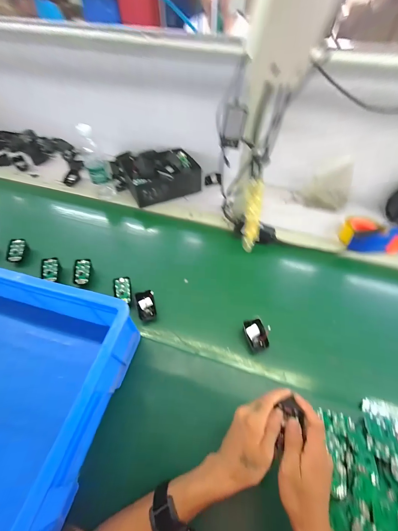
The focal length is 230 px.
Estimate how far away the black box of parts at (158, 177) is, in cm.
83.7
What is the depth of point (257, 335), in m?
0.499
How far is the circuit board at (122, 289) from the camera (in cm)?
57.1
